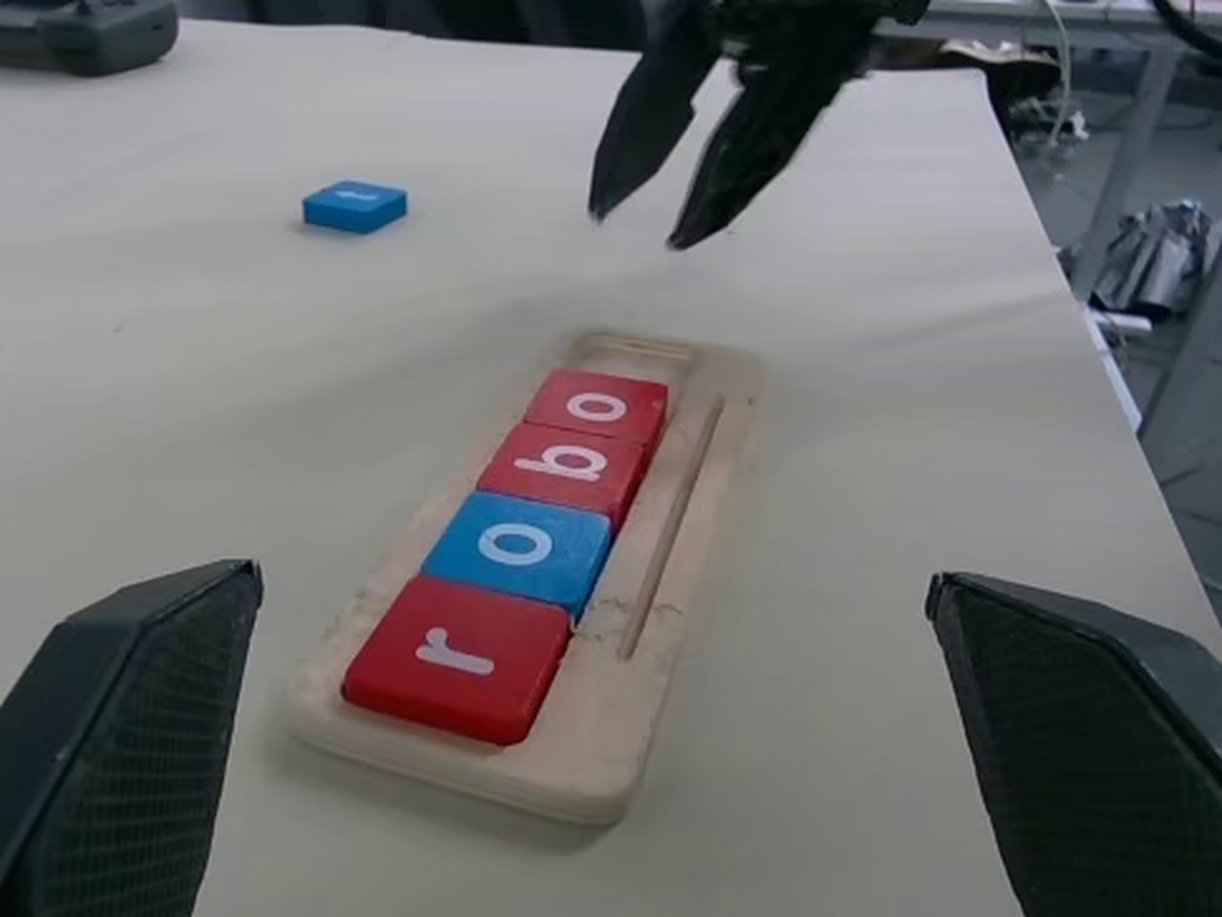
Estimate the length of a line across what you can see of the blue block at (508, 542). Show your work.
Real span: about 3.1 cm
Edge pixels: (447, 526), (600, 568)
Span in the image = sqrt((600 - 447)^2 + (568 - 526)^2) = 159 px
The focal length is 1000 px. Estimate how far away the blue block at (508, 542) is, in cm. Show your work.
Distance = focal length * real span / span in the image = 1000 * 3.1 / 159 = 19.5 cm
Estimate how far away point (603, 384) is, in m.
0.253
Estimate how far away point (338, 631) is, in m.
0.178
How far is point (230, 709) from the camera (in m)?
0.096
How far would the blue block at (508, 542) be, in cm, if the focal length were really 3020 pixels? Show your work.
Distance = focal length * real span / span in the image = 3020 * 3.1 / 159 = 58.9 cm
